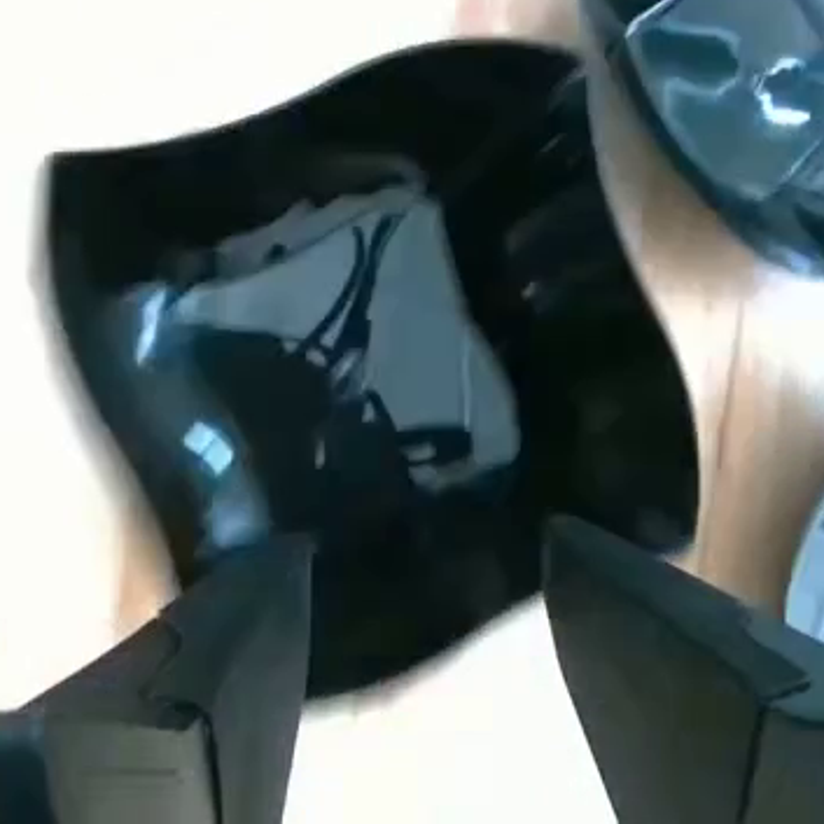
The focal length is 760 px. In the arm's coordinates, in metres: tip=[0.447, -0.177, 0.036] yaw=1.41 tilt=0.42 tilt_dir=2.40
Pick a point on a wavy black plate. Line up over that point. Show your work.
Wavy black plate: pixel (367, 428)
Spot straight below the gripper: (365, 514)
Offset right in the image ≈ 0.000 m
Offset up in the image ≈ 0.016 m
Image right, in the arm's axes = (cos(yaw), sin(yaw)) = (cos(1.41), sin(1.41)) = (0.160, 0.987)
Image up, in the arm's axes = (-sin(yaw), cos(yaw)) = (-0.987, 0.160)
Move = offset right · image right + offset up · image up = 0.000 · (0.160, 0.987) + 0.016 · (-0.987, 0.160) = (-0.016, 0.003) m
Target = tip + move = (0.447, -0.177) + (-0.016, 0.003) = (0.431, -0.174) m
Distance to move = √((-0.016)² + 0.003²) = 0.016 m
Lined up before moving (within 0.02 m)? 0.016 < 0.02, so yes
